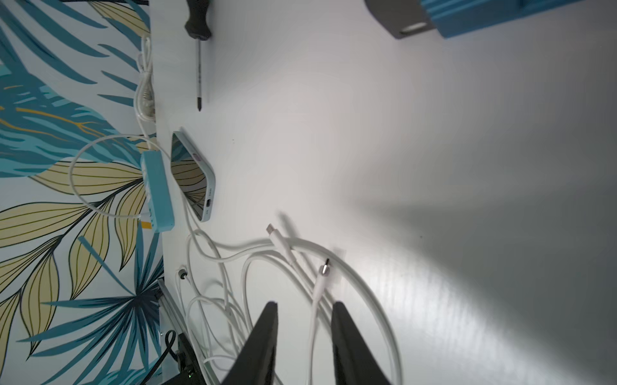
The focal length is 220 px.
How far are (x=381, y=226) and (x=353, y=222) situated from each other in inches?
0.74

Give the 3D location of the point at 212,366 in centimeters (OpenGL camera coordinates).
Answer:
(-14.5, -26.3, -34.3)

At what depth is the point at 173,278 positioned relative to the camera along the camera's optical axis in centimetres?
47.8

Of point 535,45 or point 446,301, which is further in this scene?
point 446,301

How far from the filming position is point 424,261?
11.0 centimetres

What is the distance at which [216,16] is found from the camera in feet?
0.794

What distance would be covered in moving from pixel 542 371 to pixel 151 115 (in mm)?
621

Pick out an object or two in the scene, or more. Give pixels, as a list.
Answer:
- charging cable (317, 293)

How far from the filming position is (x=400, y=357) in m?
0.123

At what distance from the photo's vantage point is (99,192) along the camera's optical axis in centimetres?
48.7

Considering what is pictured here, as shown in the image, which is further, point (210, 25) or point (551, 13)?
point (210, 25)

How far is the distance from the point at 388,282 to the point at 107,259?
65.6 cm

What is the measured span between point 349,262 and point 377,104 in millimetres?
93

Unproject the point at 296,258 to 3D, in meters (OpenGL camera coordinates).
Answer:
(-0.006, -0.051, -0.173)

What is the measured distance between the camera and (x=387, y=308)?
12.6 centimetres

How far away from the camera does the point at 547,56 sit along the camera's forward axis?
0.252 ft

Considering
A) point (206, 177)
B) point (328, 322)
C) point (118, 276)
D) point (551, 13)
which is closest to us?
point (551, 13)

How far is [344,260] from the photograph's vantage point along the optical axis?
0.146m
